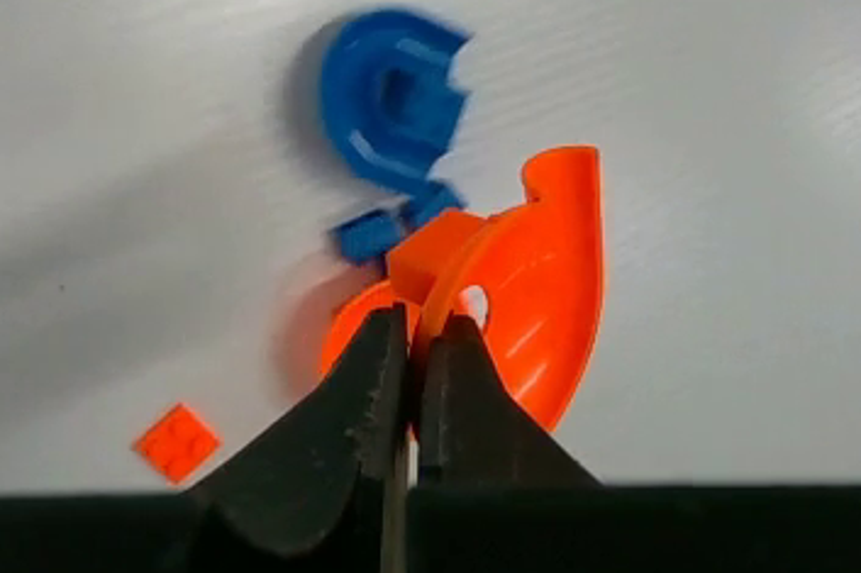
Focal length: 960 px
In reality, the blue lego at (391, 108) is 38 mm wide.
The actual distance between the small orange lego at (179, 442) and the blue lego at (391, 108) is close to 104 mm.
Looking through the camera, the small orange lego at (179, 442) is about 250 mm away.
